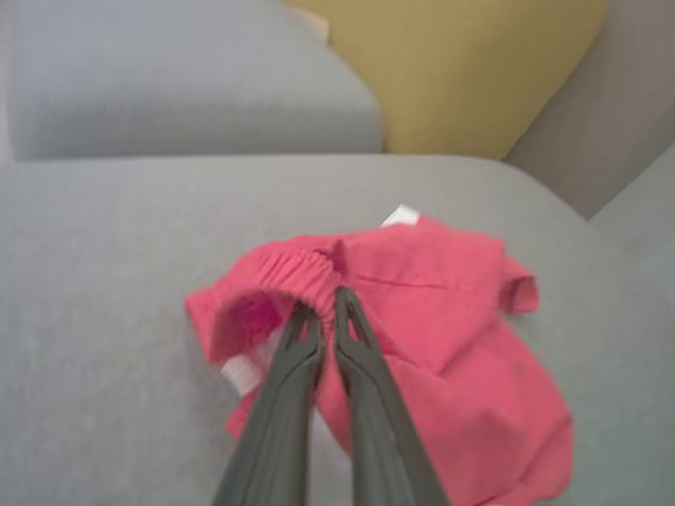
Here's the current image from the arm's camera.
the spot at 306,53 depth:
65.4 centimetres.
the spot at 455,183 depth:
44.6 centimetres.
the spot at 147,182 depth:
26.2 centimetres.
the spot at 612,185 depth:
79.5 centimetres.
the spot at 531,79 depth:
63.6 centimetres.
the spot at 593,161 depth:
70.1 centimetres.
